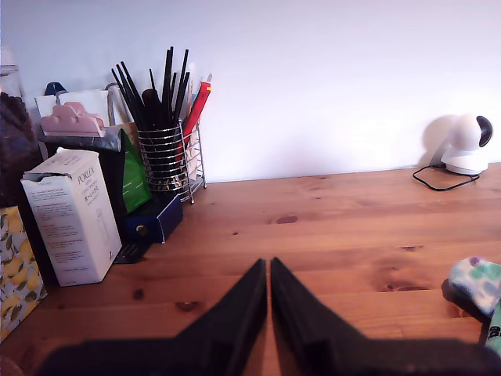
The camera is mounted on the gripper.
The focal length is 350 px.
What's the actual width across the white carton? 97mm
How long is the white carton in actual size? 178mm
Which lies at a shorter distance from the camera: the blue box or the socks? The socks
